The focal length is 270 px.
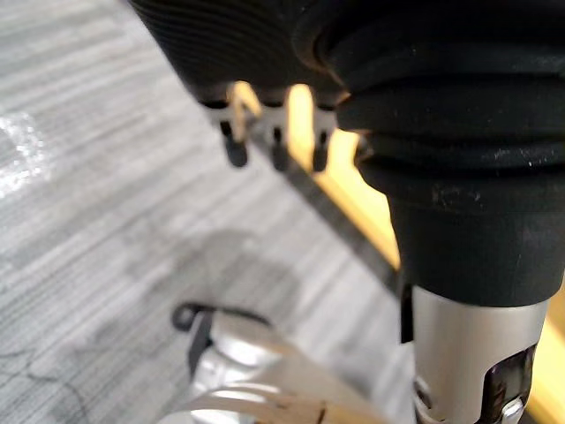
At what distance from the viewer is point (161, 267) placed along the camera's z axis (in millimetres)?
529

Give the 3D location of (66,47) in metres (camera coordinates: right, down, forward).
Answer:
(-0.516, -0.399, 0.610)

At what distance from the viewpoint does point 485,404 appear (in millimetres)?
69

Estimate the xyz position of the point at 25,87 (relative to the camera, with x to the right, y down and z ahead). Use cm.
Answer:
(-55.2, -27.7, 54.9)

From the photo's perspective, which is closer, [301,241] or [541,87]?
[541,87]

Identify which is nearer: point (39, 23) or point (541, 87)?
point (541, 87)

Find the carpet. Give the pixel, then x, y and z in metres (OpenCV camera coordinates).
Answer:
(107,222), at (-0.357, 0.000, 0.520)

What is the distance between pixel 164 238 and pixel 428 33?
0.577 meters

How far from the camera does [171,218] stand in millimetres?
564

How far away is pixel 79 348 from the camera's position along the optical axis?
1.477 ft

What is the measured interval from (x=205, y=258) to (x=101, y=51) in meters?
0.553

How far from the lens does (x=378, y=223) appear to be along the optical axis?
1.692 ft

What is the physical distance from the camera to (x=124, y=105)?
1.997 ft

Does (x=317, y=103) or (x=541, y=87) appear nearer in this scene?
(x=541, y=87)

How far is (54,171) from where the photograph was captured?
516 millimetres

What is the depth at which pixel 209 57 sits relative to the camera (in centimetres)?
8.5

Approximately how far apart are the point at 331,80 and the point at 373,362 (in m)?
0.663

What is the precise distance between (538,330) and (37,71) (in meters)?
0.861
